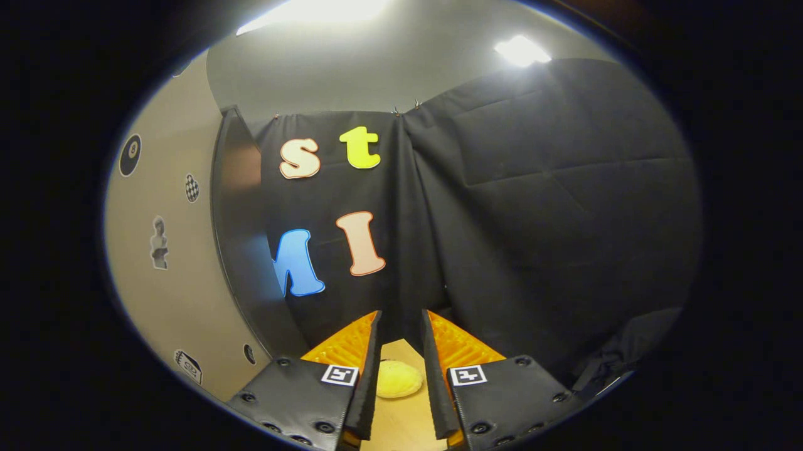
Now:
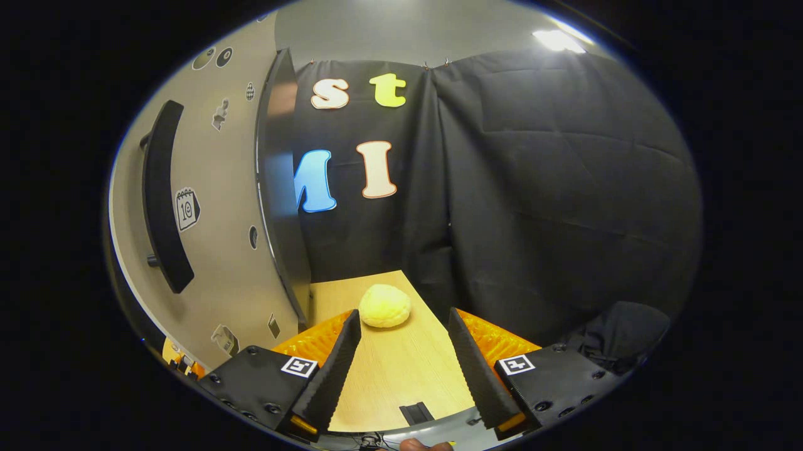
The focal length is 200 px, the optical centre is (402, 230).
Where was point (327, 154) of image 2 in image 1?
[306, 234]
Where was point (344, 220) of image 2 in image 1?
[336, 301]
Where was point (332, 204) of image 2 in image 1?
[321, 286]
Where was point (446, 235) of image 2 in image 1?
[444, 297]
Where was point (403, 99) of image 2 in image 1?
[377, 157]
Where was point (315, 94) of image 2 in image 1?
[283, 160]
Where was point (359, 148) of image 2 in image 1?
[338, 222]
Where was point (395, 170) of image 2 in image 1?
[380, 241]
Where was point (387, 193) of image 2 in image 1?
[376, 268]
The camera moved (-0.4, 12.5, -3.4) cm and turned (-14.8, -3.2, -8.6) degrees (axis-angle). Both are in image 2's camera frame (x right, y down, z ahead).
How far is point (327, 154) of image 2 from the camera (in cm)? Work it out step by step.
In image 1: (306, 234)
Lens distortion: too large to triangulate
Depth by eye ≈ 70.5 cm
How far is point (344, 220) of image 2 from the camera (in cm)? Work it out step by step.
In image 1: (336, 301)
Lens distortion: too large to triangulate
Depth by eye ≈ 80.8 cm
